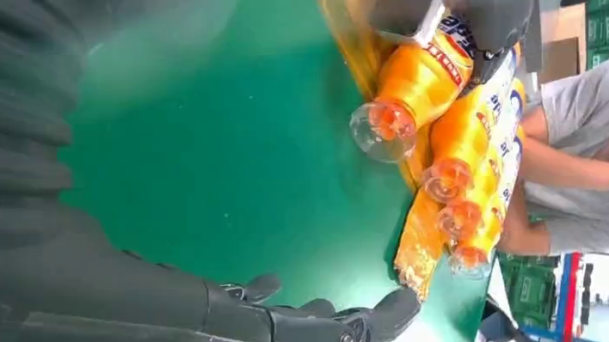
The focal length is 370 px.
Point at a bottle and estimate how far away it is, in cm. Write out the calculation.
Location: (425, 75)
Opposite edges: (385, 63), (444, 111)
Span in pixels = √((444 - 385)² + (111 - 63)²) = 76 px
True span ≈ 7.8 cm
Depth = focal length · true span / span in pixels = 370 · 7.8 / 76 = 38.0 cm
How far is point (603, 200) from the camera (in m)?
0.766
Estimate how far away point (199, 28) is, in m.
0.226
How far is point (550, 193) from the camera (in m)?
0.796
